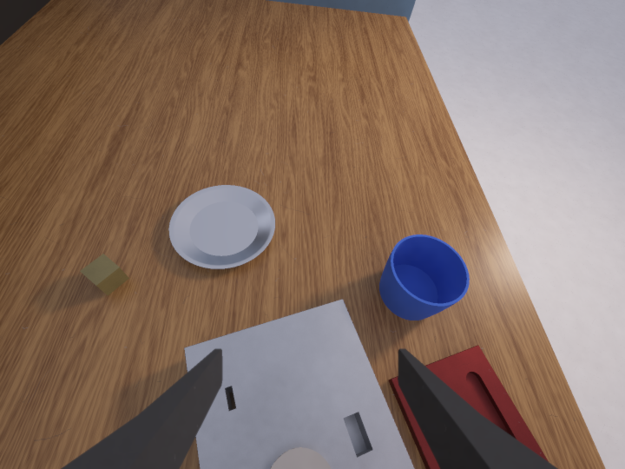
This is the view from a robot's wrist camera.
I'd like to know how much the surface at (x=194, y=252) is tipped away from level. 25°.
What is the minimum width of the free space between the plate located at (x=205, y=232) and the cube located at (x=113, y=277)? 5.7 centimetres.
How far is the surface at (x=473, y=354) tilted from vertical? 90°.
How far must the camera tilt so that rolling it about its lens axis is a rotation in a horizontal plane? 34°.
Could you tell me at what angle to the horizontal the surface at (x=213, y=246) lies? 0°.
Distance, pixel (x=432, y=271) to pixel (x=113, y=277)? 36.9 centimetres.
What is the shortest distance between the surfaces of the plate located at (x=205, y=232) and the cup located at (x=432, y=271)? 14.4 centimetres.
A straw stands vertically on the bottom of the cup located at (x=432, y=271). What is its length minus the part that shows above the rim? 5.8 centimetres.
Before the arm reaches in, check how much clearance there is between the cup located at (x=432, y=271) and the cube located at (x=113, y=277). 29.1 centimetres.
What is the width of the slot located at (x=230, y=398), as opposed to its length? 0.6 centimetres.
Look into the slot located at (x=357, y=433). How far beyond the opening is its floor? 2.0 centimetres.
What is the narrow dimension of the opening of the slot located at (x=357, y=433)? 1.5 centimetres.
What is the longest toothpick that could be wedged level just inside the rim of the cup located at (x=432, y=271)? 8.0 centimetres.
